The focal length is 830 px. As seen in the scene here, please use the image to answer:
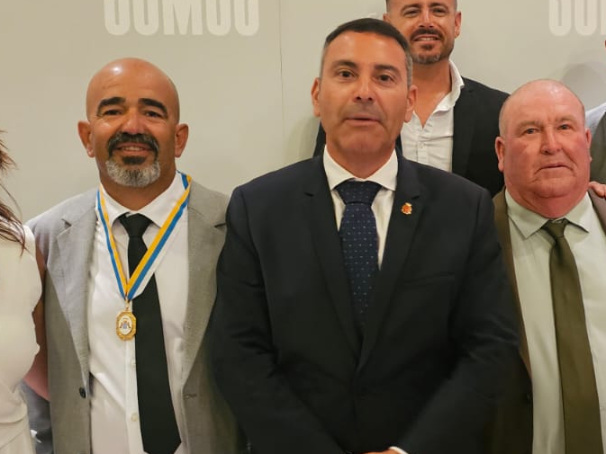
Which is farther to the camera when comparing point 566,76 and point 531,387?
point 566,76

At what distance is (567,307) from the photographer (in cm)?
219

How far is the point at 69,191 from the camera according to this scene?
3.63 metres

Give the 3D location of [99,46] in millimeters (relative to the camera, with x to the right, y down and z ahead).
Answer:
(-826, -744, 3561)

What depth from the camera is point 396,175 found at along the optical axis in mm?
2108

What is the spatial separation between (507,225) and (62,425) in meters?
1.31

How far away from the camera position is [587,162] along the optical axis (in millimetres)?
2274

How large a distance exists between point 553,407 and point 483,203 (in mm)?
589

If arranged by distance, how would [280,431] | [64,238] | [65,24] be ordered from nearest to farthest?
[280,431] → [64,238] → [65,24]

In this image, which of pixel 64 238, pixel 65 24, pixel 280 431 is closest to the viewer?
pixel 280 431

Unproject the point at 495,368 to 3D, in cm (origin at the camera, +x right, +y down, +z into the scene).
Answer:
(46, 34, 196)

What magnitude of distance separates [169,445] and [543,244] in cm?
114

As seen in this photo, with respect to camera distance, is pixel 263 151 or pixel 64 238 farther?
pixel 263 151

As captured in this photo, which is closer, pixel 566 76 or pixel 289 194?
pixel 289 194

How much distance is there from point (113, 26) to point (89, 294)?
163cm

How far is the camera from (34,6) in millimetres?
3544

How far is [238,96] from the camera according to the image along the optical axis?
359 centimetres

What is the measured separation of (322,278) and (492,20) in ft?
6.86

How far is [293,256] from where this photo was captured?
6.60 ft

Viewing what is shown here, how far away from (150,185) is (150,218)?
0.09 m

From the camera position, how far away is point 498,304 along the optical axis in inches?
79.1

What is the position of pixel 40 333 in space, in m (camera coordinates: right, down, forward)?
(-0.71, 0.29, 2.38)

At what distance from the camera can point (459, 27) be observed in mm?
3495
